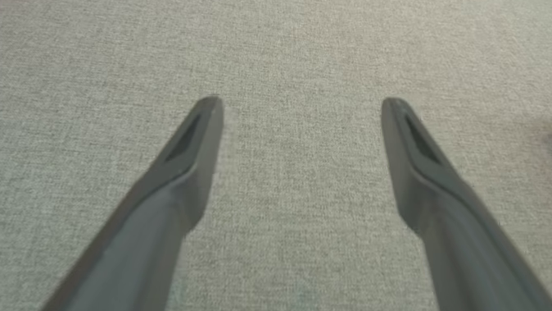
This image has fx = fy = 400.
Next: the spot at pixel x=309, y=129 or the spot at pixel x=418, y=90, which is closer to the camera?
the spot at pixel x=309, y=129
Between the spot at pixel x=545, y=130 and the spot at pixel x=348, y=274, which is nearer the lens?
the spot at pixel x=348, y=274
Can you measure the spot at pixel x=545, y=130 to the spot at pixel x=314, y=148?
14.3 cm
